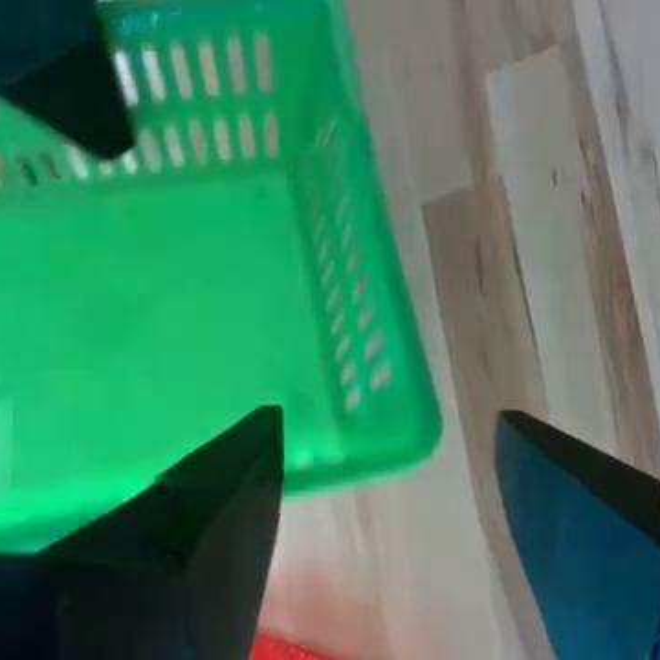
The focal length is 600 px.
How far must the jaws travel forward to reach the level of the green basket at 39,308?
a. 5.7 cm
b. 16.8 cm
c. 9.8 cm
b. 16.8 cm
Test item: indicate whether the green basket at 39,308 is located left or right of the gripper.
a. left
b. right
a. left
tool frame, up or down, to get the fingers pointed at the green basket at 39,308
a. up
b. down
b. down
